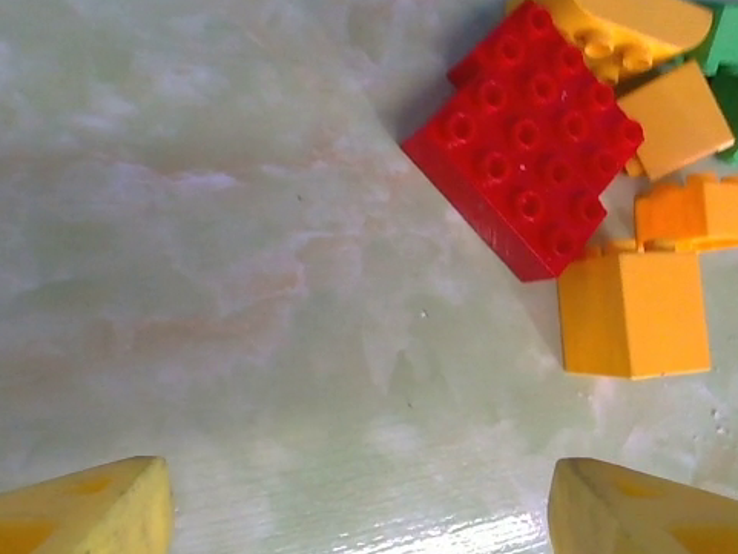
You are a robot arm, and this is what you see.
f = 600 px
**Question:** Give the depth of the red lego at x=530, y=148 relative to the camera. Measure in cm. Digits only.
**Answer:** 18.7

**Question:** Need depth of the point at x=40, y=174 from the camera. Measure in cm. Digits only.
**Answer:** 16.1

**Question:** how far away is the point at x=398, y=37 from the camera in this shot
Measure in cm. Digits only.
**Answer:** 20.1

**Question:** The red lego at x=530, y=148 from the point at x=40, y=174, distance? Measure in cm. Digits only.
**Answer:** 14.3

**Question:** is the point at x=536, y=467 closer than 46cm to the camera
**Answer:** Yes.

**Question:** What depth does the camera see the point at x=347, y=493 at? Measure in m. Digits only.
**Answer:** 0.183

